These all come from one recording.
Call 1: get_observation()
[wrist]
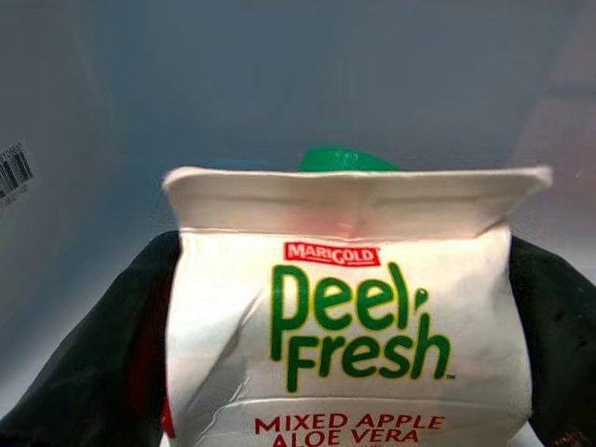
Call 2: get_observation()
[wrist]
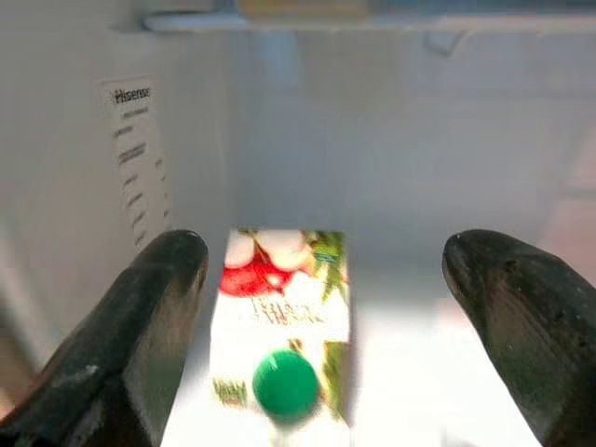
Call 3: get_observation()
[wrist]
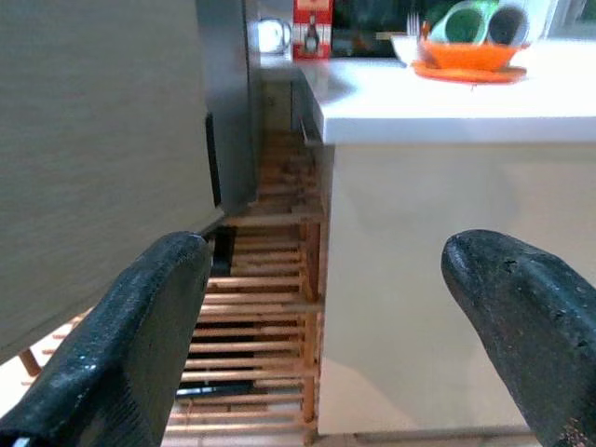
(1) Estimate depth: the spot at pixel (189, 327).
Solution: About 88 mm from the camera.
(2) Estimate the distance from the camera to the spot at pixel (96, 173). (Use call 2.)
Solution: 157 mm.
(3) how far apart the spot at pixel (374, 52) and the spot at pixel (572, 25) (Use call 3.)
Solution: 449 mm or so.
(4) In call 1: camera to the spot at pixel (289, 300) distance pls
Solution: The camera is 60 mm from the spot at pixel (289, 300).
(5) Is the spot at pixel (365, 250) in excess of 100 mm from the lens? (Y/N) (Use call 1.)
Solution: N
